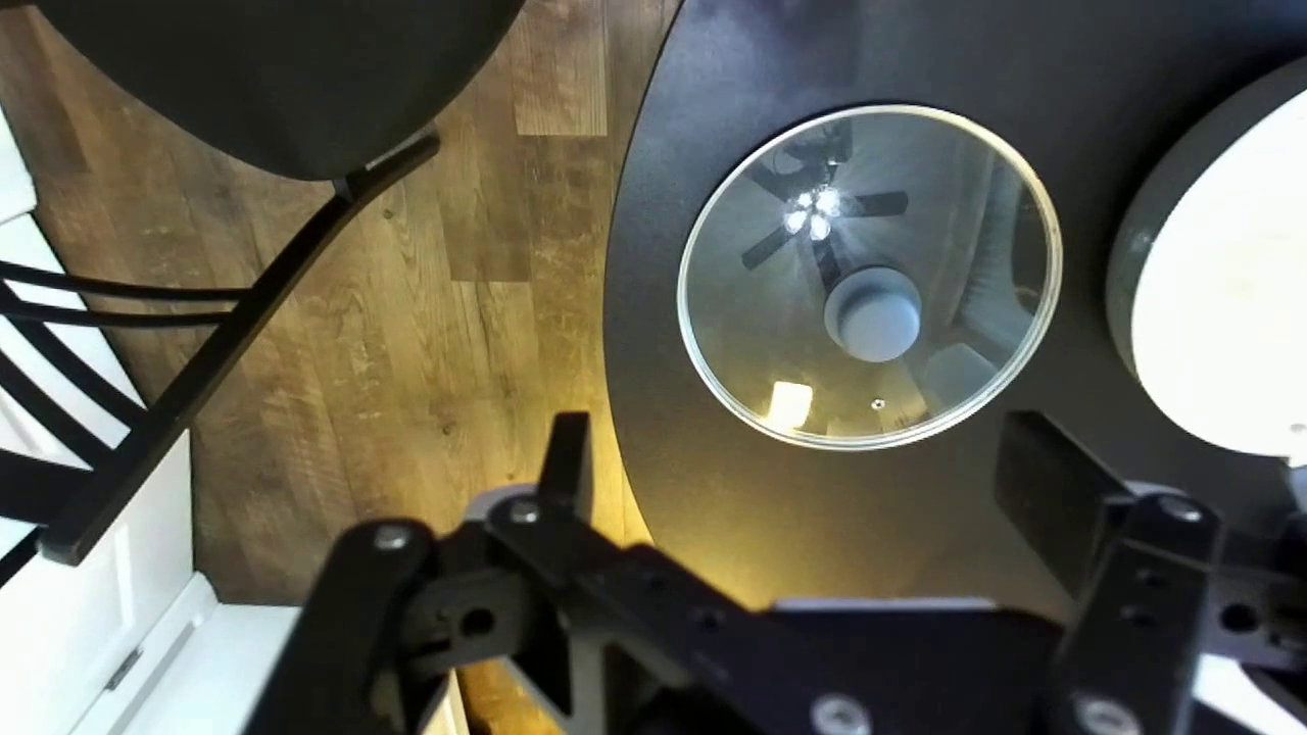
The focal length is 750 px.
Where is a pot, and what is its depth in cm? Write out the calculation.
Pixel: (1224, 297)
Endpoints: (1205, 116), (1205, 441)
Apparent size = 441 - 116 = 325 px
Physical size ~ 21.6 cm
Depth = focal length * physical size / apparent size = 750 * 21.6 / 325 = 49.8 cm
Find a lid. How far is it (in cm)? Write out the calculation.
Pixel: (777, 337)
Endpoints: (678, 278), (1061, 278)
Apparent size = 1061 - 678 = 383 px
Physical size ~ 26.9 cm
Depth = focal length * physical size / apparent size = 750 * 26.9 / 383 = 52.7 cm
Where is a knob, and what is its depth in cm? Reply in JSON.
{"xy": [874, 313], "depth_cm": 50.3}
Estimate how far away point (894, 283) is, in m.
0.514
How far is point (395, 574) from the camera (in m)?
0.099
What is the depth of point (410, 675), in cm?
10.6
